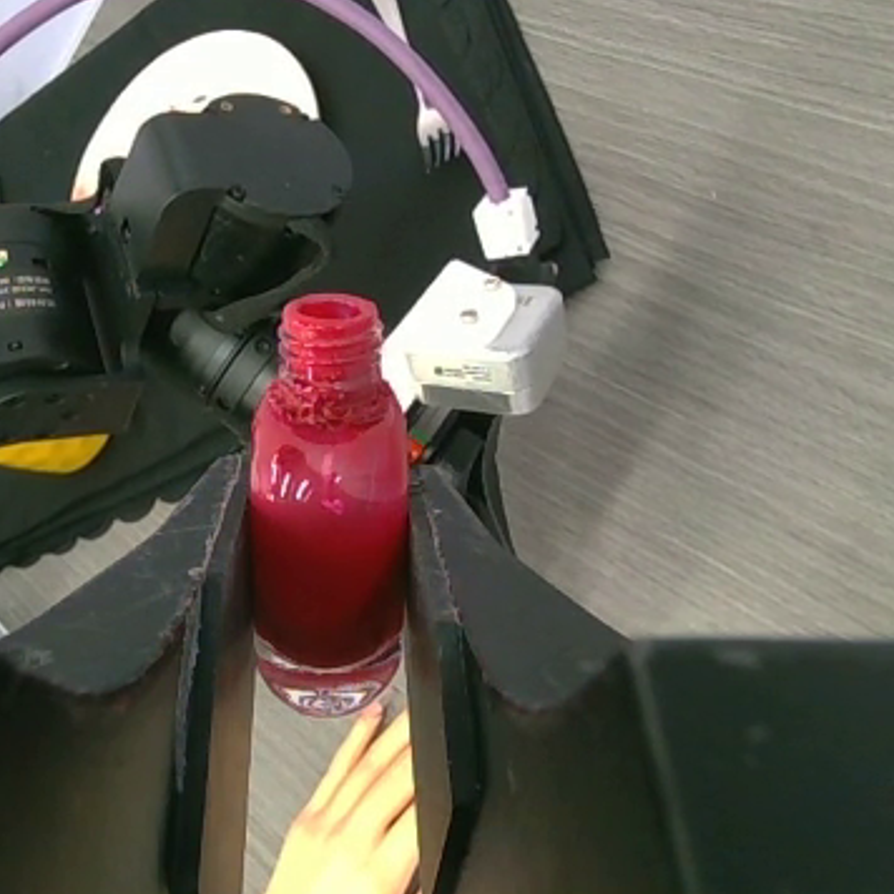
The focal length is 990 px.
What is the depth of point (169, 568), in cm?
9.7
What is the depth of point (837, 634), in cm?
40.5
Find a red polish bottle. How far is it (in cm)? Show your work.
Location: (332, 425)
Endpoints: (249, 504), (405, 504)
Apparent size = 405 - 249 = 156 px
Physical size ≈ 1.9 cm
Distance from the camera = focal length · physical size / apparent size = 990 · 1.9 / 156 = 12.1 cm
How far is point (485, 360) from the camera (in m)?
0.30
